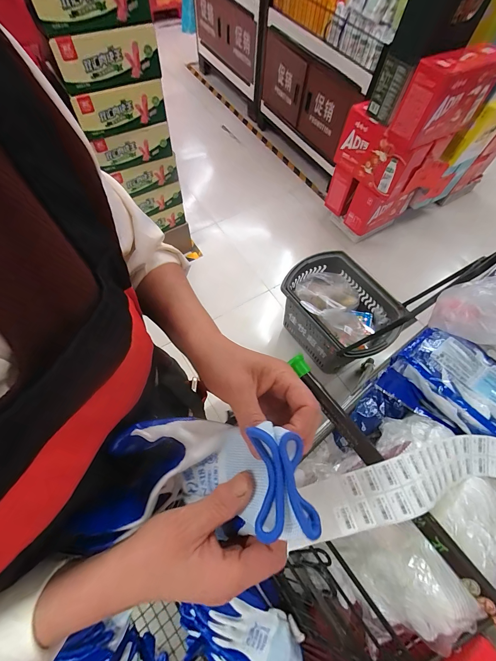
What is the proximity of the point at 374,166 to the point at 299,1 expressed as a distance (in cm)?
99.0

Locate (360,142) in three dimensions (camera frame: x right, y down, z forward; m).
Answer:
(0.541, -0.906, 1.377)

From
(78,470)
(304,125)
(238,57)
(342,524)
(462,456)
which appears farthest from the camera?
(238,57)

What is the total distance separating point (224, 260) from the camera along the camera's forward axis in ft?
5.841

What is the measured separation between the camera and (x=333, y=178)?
1.669m

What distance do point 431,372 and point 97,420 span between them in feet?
1.775

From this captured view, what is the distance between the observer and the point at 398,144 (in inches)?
49.18

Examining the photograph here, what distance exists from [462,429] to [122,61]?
1279 millimetres

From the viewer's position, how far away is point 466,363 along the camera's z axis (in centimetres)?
51.8

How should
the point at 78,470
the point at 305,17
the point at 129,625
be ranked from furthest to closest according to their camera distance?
the point at 305,17, the point at 129,625, the point at 78,470

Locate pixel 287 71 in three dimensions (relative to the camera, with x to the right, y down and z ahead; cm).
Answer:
(23.6, -154.5, 170.4)

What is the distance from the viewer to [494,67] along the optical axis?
108.9cm

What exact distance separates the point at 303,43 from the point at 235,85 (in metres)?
0.835

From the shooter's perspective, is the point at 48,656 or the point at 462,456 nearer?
the point at 48,656

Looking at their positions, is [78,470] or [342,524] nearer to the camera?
[78,470]

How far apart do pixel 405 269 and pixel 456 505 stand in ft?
5.643

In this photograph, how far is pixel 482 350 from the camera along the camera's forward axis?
52.7 cm

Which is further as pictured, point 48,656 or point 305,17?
point 305,17

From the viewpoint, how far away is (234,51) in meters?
1.989

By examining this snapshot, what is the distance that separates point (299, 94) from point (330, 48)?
0.313 m

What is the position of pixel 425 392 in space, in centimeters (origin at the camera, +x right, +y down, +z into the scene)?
(32.8, 11.5, 52.8)

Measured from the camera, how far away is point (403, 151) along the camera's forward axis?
1233 millimetres

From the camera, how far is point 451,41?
1154 mm
